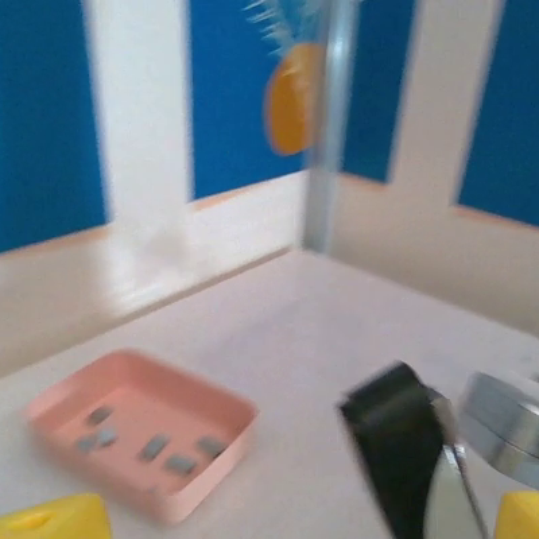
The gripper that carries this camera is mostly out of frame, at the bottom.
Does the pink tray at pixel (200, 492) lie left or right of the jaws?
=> Left
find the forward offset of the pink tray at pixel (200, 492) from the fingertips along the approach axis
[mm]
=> 260 millimetres
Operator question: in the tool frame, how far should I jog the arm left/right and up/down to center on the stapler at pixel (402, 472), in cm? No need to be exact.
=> 3 centimetres right, 3 centimetres down
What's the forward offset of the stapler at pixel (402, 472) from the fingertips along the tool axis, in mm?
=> 49 millimetres
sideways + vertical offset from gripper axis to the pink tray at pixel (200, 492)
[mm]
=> 81 millimetres left, 241 millimetres down
